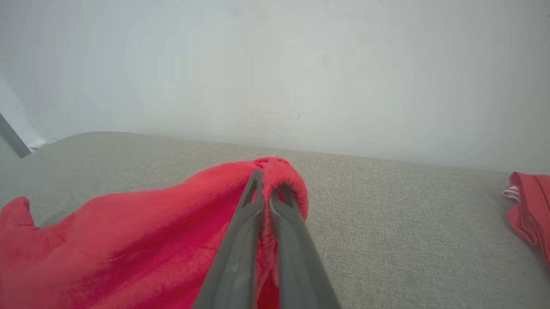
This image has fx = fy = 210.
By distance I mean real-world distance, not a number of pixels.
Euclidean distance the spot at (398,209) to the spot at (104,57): 753 mm
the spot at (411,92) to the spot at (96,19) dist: 736 mm
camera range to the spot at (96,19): 482 mm
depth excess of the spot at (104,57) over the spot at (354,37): 168 mm
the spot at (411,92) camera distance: 391 mm
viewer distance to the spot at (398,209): 238 mm
